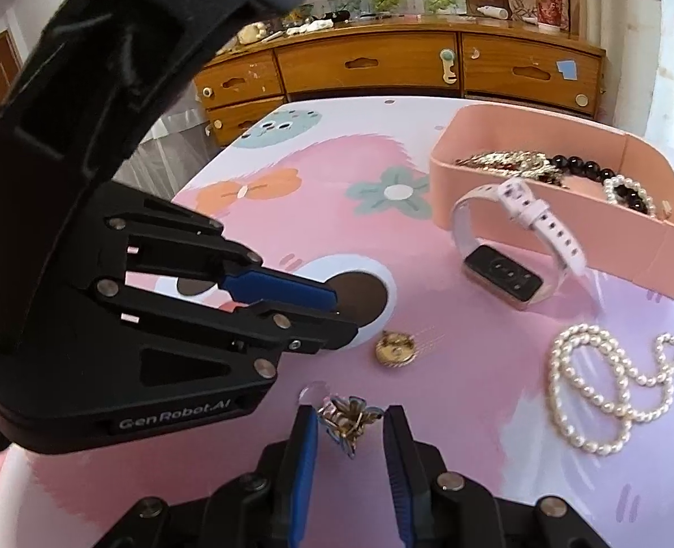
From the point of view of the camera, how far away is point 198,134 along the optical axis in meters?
1.160

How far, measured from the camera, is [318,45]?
2.544 ft

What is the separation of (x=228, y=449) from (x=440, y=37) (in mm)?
869

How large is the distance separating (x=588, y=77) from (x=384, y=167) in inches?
27.55

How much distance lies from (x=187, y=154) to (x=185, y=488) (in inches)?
49.88

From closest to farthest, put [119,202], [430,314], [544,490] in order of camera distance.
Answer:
[544,490]
[119,202]
[430,314]

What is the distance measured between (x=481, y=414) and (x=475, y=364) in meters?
0.025

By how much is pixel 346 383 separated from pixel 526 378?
0.083 m

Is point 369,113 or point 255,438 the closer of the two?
point 255,438

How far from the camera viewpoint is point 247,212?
27.2 centimetres

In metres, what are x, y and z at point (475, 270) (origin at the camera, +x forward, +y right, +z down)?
(0.174, 0.073, -0.004)

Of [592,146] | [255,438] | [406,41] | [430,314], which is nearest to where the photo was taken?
[255,438]

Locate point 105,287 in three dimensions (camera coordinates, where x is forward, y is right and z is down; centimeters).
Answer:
(8.3, -6.6, 0.1)

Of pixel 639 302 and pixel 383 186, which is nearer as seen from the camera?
pixel 639 302

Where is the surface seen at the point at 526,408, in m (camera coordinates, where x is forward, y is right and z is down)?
(0.123, 0.081, 0.055)

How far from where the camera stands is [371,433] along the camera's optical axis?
13.2cm

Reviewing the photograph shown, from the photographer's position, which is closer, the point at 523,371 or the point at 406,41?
the point at 523,371

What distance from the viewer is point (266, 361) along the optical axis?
101mm

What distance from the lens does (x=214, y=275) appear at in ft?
0.474

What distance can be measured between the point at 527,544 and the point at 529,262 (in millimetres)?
162

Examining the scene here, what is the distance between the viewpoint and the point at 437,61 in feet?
2.286

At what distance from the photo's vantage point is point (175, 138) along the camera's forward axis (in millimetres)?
1094

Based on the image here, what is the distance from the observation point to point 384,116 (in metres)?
0.368
